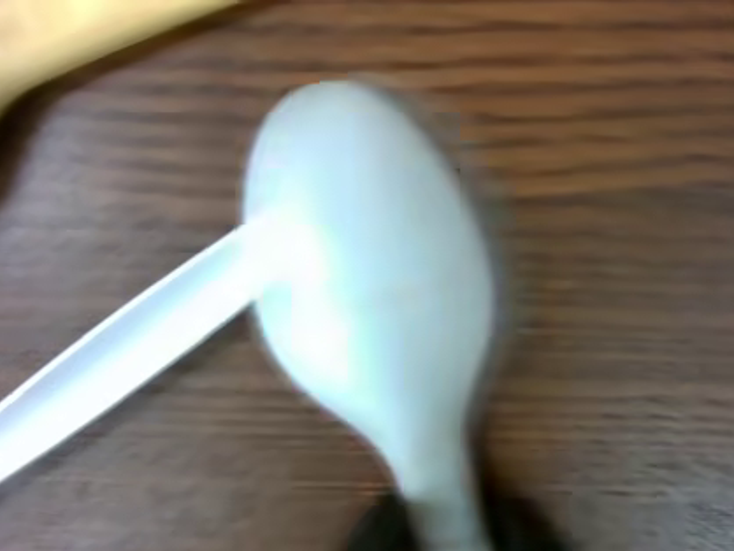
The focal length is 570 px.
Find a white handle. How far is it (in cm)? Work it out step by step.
Location: (169, 318)
Edges: (59, 356), (100, 412)
Span in the image = sqrt((100 - 59)^2 + (412 - 356)^2) = 69 px
Real span ≈ 1.1 cm
Distance = focal length * real span / span in the image = 570 * 1.1 / 69 = 9.1 cm
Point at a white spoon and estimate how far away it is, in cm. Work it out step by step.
Location: (376, 318)
Edges: (286, 371), (490, 347)
Span in the image = sqrt((490 - 286)^2 + (371 - 347)^2) = 205 px
Real span ≈ 3.2 cm
Distance = focal length * real span / span in the image = 570 * 3.2 / 205 = 8.9 cm
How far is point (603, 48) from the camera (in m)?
0.08
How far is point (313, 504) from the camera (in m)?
0.10
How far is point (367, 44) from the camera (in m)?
0.08
